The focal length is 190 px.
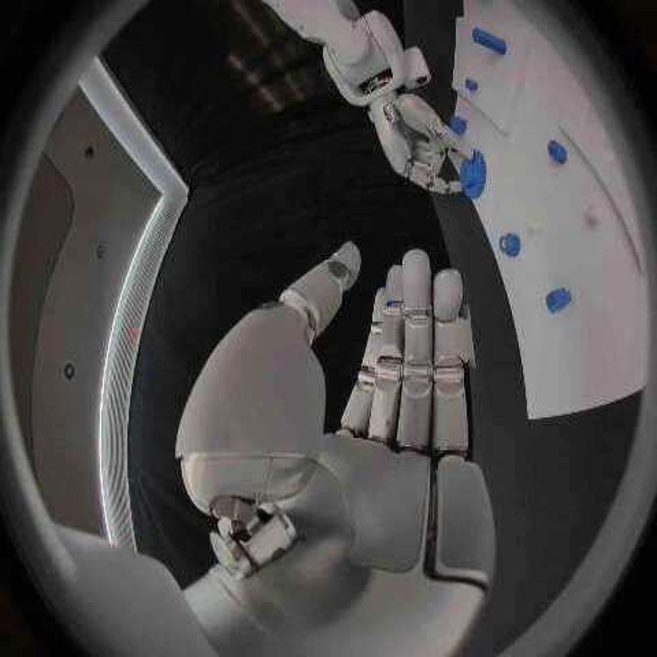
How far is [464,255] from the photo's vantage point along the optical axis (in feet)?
0.98

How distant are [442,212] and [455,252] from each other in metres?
0.10

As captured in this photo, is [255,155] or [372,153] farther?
[255,155]

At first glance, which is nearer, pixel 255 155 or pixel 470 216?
pixel 470 216

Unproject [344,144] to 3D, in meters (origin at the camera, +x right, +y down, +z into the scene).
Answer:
(0.083, -0.967, 0.994)

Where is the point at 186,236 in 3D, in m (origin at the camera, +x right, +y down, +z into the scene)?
(-1.251, -0.647, 1.252)

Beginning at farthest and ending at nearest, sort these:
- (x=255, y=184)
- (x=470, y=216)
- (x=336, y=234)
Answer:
(x=255, y=184) → (x=336, y=234) → (x=470, y=216)

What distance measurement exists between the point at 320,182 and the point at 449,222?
2.631 feet

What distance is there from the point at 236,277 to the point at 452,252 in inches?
37.41

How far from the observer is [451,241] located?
1.159ft

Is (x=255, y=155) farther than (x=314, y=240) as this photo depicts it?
Yes

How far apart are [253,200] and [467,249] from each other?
1220 mm

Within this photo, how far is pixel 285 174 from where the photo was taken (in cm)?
103.8

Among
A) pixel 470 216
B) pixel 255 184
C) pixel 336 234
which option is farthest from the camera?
pixel 255 184

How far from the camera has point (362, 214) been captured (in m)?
0.77

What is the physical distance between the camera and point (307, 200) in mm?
902

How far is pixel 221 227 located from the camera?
1.09m

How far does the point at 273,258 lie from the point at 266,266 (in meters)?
0.05

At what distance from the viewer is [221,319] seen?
0.85m

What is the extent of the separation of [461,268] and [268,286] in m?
0.73

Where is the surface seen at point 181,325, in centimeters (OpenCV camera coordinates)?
(-93.9, -2.2, 94.6)

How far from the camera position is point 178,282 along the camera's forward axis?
1.09 meters

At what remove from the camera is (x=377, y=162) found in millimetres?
873
